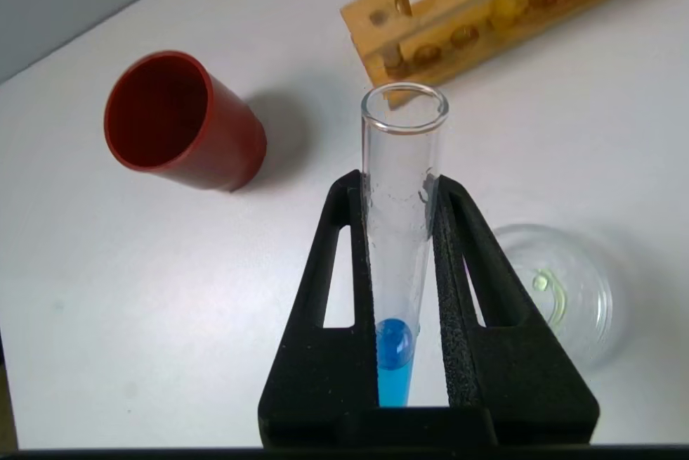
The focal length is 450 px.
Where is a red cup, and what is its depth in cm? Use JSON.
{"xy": [204, 152], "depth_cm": 29.3}
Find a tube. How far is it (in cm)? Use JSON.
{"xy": [397, 209], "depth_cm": 11.6}
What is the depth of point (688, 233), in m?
0.281
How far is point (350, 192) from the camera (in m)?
0.123
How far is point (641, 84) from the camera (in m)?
0.306
